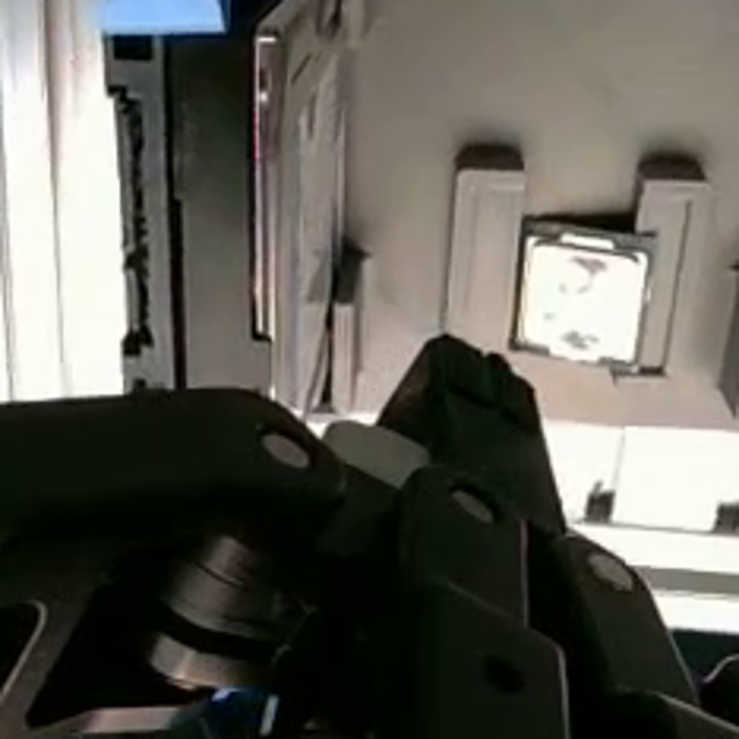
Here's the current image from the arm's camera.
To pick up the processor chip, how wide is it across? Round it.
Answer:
approx. 3 cm
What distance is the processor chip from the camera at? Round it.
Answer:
approx. 33 cm
